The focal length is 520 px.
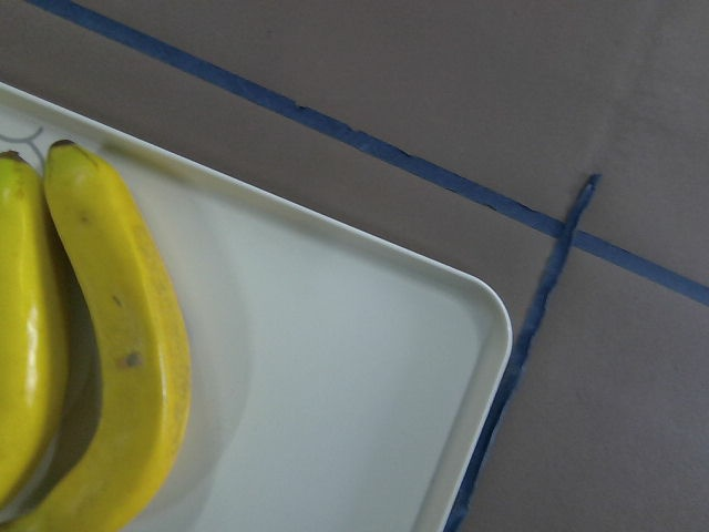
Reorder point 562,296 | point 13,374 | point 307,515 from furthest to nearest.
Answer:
point 562,296
point 307,515
point 13,374

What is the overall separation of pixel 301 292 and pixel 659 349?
0.678ft

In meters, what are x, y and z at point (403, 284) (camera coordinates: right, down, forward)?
(0.026, 0.008, 0.275)

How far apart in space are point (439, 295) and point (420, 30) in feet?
0.48

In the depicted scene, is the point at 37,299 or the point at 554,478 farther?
the point at 554,478

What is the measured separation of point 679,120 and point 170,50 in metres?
0.29

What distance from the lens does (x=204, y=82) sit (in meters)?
0.27

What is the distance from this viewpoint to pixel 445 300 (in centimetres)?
27.7

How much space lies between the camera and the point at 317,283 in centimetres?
27.0

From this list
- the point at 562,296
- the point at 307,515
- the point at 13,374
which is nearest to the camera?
the point at 13,374

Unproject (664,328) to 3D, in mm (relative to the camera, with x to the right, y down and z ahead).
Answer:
(177, 34, 295)

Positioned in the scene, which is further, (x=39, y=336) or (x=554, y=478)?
(x=554, y=478)

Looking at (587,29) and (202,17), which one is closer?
(202,17)

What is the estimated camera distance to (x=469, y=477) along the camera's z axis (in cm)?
27.8

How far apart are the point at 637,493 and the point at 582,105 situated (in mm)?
222

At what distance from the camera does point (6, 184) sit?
22.7 centimetres

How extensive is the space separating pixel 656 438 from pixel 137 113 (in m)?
0.34

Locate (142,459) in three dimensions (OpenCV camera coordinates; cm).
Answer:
(-9.5, 8.5, 22.9)

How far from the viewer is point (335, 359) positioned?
0.885 ft

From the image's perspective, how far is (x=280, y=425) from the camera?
0.27m

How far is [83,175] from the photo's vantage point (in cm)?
22.8

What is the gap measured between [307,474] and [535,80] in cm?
24.9

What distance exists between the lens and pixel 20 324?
22.3cm
